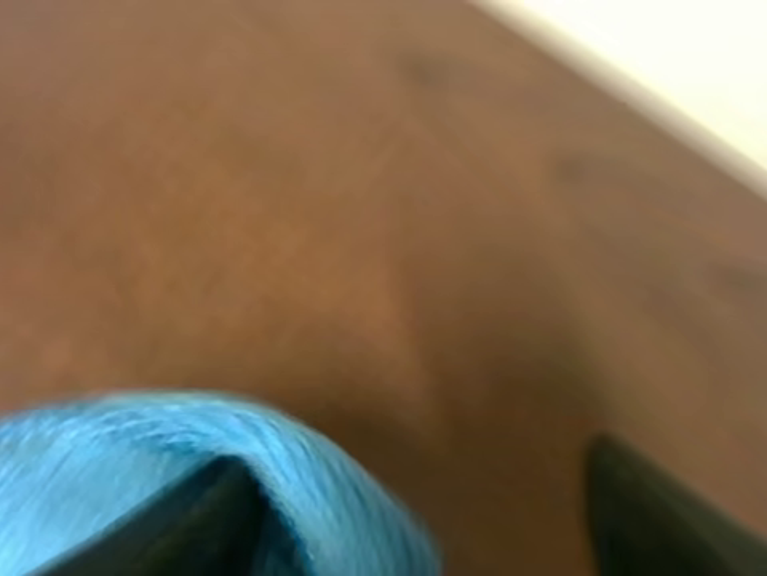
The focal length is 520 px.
Query: the cloth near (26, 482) less than 4 cm from the end effector fingertips
Result: no
